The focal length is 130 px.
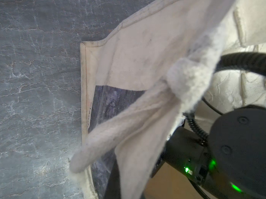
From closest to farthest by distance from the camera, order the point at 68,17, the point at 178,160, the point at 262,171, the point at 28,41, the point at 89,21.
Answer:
the point at 262,171, the point at 178,160, the point at 28,41, the point at 68,17, the point at 89,21

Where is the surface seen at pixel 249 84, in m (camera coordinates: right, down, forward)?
(0.176, -0.022, 0.213)

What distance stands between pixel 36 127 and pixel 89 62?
18.2cm

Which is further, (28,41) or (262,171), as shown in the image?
(28,41)

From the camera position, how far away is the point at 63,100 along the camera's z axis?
283 millimetres

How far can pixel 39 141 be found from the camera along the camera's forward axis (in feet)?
0.882

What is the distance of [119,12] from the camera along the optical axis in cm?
32.6

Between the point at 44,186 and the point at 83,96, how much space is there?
8.26 inches

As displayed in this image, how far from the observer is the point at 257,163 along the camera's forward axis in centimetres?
9.1

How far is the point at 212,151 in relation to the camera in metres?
0.103

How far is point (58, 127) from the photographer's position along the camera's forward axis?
0.283 m

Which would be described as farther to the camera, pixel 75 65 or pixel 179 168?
pixel 75 65

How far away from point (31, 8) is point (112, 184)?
35.0cm

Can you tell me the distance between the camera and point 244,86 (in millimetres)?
217

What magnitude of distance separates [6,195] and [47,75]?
9.77 inches

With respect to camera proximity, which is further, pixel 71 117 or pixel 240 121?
pixel 71 117

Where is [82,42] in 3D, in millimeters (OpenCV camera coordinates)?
(-123, -128, 291)

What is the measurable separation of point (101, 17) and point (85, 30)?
0.054 m

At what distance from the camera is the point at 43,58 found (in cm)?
26.0

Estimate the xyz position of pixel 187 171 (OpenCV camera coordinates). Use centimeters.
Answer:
(6.7, 8.5, 17.2)

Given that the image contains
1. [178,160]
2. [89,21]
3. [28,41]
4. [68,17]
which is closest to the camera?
[178,160]

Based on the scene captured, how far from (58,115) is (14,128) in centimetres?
8.8

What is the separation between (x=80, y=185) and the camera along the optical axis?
31.2 centimetres
